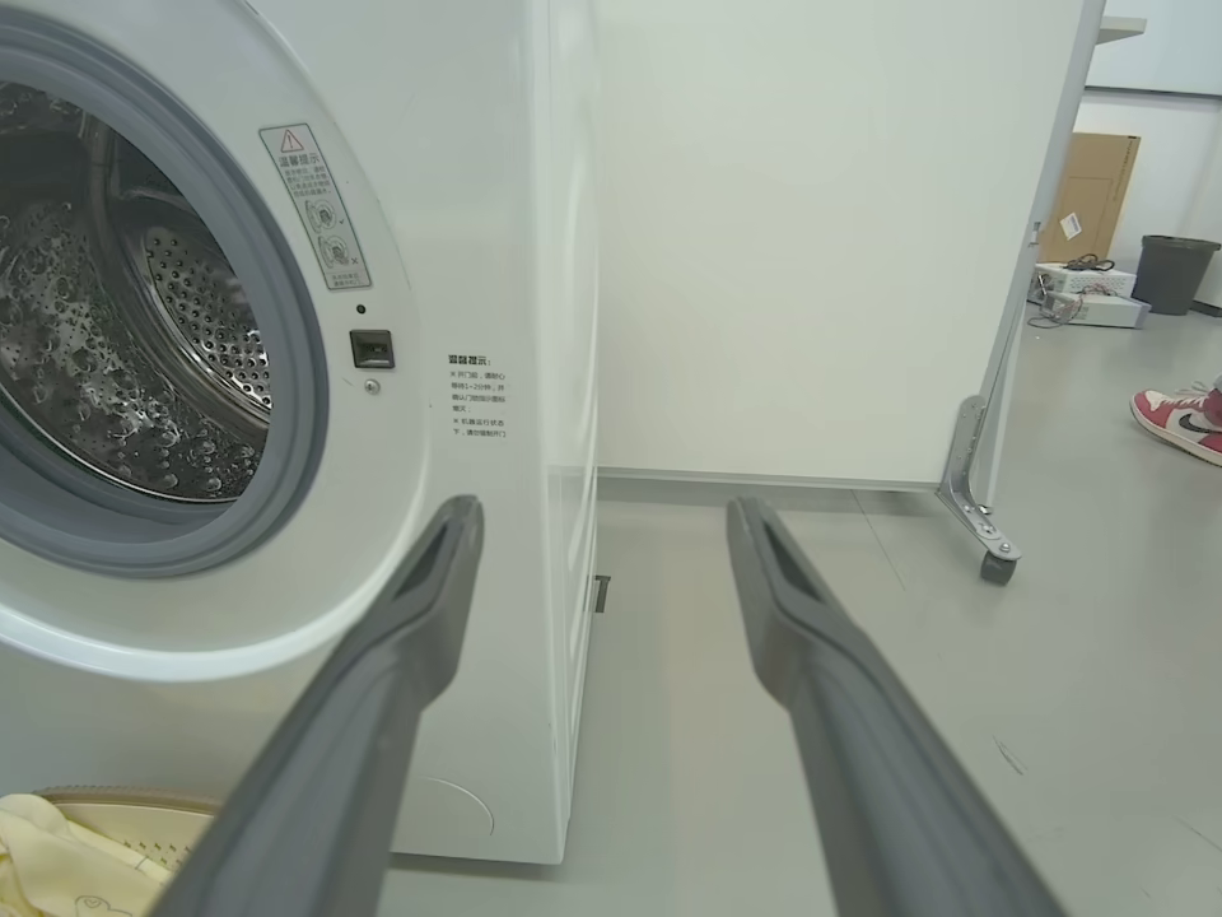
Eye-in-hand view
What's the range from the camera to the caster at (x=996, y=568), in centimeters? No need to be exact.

93 centimeters.

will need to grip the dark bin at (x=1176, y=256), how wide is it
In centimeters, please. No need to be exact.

I'd estimate 24 centimeters.

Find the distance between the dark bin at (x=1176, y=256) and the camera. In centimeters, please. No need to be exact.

Around 229 centimeters.

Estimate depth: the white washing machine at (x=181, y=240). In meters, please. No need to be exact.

Roughly 0.64 meters.

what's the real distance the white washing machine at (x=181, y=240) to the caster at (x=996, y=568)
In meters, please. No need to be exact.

Close to 1.14 meters.

